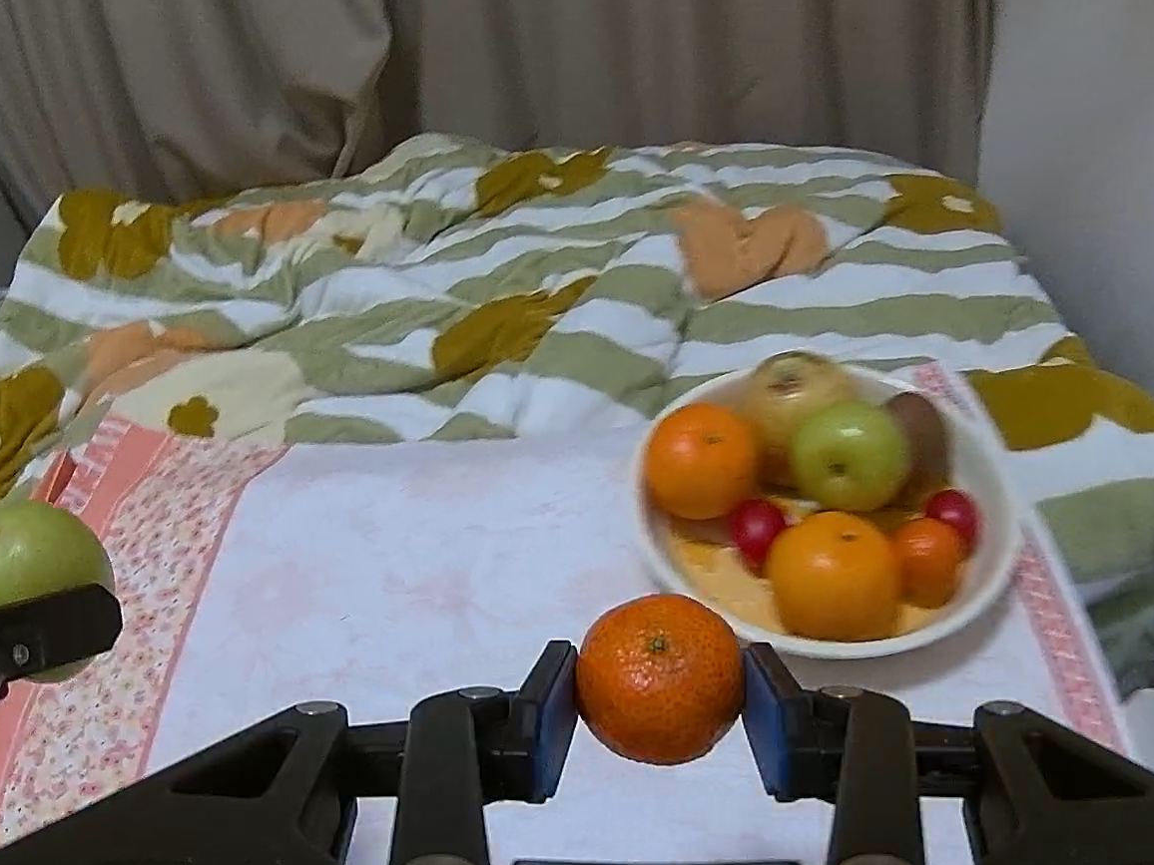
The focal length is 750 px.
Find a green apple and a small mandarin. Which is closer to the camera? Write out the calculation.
Green apple: at (35, 557), depth: about 14.5 cm
Small mandarin: at (660, 688), depth: about 12.5 cm
Compare the depths: 12.5 < 14.5
Closer: small mandarin
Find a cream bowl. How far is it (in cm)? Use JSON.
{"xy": [992, 568], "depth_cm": 33.2}
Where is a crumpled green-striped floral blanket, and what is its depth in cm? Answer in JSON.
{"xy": [495, 308], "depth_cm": 86.4}
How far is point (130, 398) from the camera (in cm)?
76.2
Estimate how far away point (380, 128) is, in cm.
127.2
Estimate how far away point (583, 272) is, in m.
0.93
